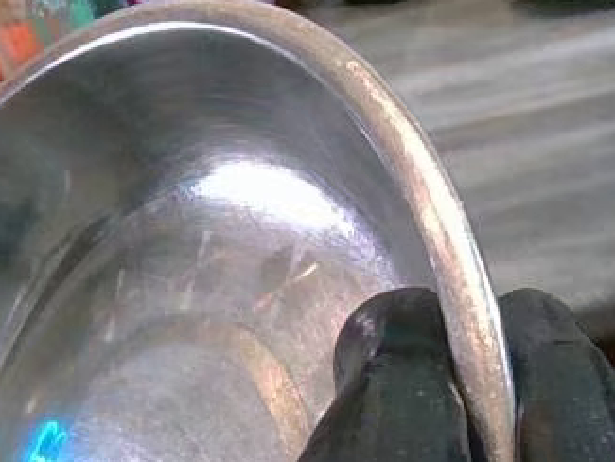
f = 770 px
**Question:** What distance separates point x=137, y=207 from point x=528, y=95 (millimeters)? Leave out the unit.
**Answer:** 306

**Question:** Tell which is farther away: point x=373, y=419 or point x=137, y=207.
**Answer:** point x=137, y=207

**Question:** is point x=245, y=442 behind point x=17, y=372 depth-wise
Yes or no?
**Answer:** No

**Question:** Next: point x=528, y=95 or point x=337, y=129, which is closer to the camera?
**Answer:** point x=337, y=129

**Question:** How far does point x=589, y=46 lie from the point of view of this shot (millimeters)? Leave out the unit.
**Answer:** 460

**Question:** How far is point x=589, y=46 located from point x=245, y=442 (millimeters)? Leave out the unit.
**Answer:** 405

